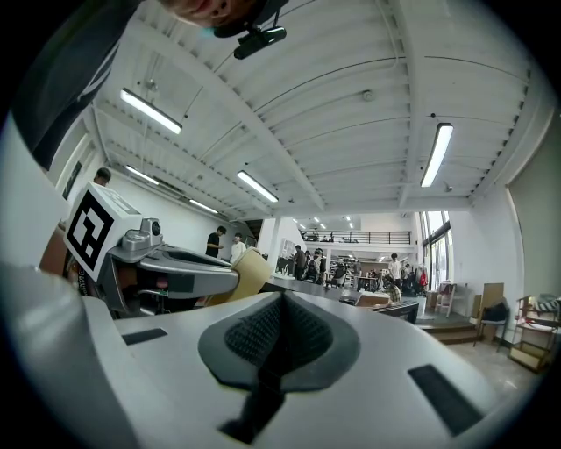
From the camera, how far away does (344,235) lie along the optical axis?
5.41 meters

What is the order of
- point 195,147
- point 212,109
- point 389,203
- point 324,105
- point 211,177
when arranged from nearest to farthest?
point 324,105, point 212,109, point 195,147, point 389,203, point 211,177

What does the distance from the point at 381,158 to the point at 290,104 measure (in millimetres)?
1698

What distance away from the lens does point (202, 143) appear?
2.22 meters

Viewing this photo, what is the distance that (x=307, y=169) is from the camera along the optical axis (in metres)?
2.59

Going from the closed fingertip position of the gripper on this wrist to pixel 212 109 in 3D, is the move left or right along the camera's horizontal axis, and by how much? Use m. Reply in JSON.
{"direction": "left", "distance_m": 1.089}

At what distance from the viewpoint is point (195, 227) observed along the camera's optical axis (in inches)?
191.77

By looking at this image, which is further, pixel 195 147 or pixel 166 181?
pixel 166 181

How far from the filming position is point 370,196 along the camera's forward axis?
2950mm

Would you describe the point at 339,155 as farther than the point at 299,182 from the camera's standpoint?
No

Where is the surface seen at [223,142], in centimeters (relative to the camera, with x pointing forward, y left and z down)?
(216.7, 114.7, -157.0)

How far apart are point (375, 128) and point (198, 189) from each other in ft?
17.62

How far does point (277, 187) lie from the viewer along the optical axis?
11.285 ft

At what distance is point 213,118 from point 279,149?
48.37 inches

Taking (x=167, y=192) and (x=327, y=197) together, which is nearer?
(x=327, y=197)

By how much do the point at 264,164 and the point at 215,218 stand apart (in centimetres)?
377.1

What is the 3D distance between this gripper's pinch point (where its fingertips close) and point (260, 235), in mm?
4921

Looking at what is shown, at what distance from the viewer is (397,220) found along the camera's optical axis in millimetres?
4150

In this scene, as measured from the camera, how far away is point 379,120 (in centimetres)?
125.4

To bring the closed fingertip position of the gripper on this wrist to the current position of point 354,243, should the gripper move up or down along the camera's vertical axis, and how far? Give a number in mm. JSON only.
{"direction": "down", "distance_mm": 723}

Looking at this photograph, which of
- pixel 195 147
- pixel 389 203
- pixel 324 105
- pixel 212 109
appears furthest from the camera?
pixel 389 203

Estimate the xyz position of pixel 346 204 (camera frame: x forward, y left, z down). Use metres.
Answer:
(3.498, -1.758, -0.559)

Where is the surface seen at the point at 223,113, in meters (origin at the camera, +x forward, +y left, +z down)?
(1.583, 0.941, -1.716)

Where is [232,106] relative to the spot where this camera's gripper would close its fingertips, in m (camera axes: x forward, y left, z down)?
(1.258, 0.683, -1.643)

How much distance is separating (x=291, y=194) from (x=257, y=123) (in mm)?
2189

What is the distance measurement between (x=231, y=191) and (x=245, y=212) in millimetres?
1283

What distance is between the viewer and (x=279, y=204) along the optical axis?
4466 millimetres
